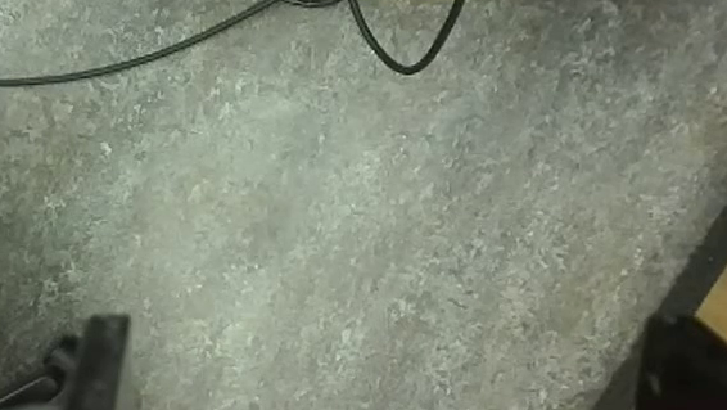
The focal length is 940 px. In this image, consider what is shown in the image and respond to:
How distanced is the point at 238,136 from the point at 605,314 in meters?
0.55

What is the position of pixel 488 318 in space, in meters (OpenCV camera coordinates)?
(0.164, 0.153, 1.316)

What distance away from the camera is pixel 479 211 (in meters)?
1.29

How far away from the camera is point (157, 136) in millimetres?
1220

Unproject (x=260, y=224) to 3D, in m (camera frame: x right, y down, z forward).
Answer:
(-0.139, 0.026, 1.256)

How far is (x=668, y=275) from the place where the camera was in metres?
1.34

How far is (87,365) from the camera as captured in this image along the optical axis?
0.432 feet

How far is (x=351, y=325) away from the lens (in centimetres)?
129.2

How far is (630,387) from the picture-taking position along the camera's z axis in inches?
52.05

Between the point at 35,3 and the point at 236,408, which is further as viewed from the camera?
the point at 236,408

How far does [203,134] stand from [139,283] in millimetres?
220

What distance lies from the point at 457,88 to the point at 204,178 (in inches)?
13.72

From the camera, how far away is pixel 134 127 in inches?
47.82

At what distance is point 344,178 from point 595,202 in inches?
12.94

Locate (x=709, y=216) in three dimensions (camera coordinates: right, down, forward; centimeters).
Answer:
(44.3, 1.6, 133.0)

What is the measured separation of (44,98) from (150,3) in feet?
0.61

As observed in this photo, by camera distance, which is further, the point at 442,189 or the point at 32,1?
the point at 442,189

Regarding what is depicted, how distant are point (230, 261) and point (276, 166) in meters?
0.14

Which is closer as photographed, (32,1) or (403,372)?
(32,1)

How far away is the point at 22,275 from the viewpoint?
1.22 m

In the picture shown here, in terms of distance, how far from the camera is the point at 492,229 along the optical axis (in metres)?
1.30
